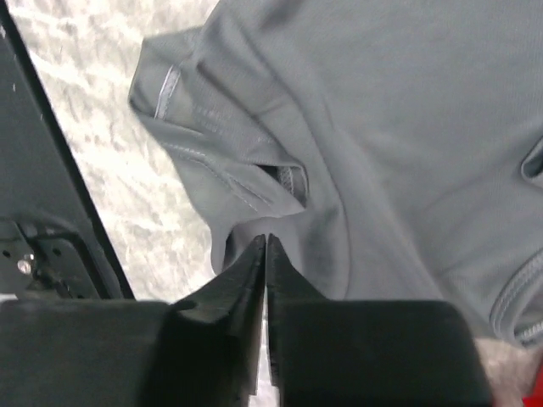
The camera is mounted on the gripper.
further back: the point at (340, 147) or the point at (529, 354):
The point at (529, 354).
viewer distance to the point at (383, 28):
15 cm.
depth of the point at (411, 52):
15 cm.
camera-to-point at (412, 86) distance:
15 cm.
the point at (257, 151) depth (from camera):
16 cm.
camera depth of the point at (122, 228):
22 cm.
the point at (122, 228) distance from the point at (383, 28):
19 cm.
